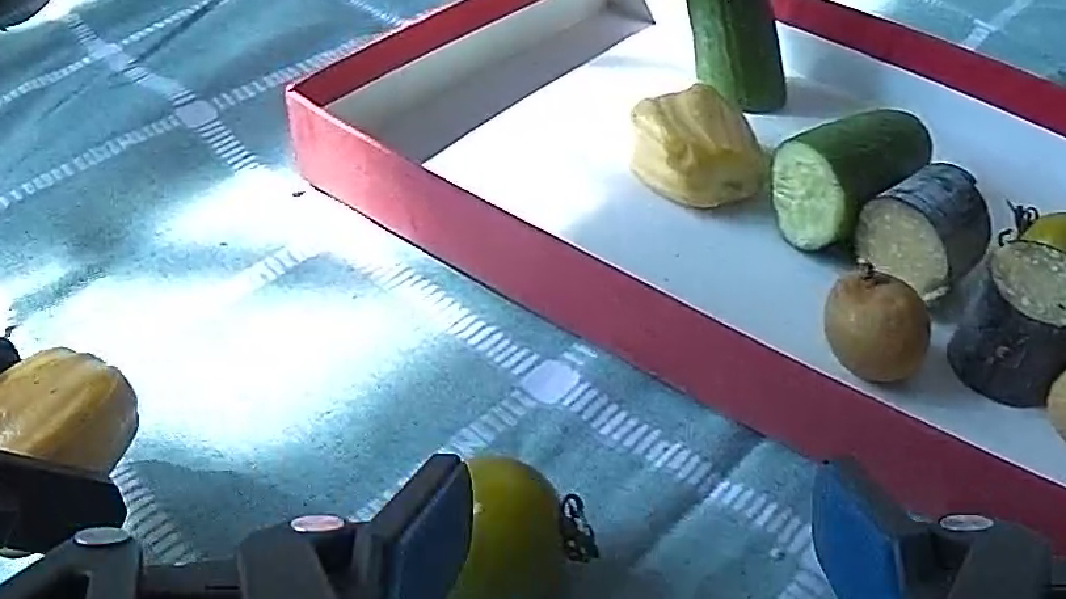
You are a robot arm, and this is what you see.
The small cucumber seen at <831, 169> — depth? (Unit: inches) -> Approx. 11.2 inches.
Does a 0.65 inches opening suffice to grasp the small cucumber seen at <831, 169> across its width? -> No.
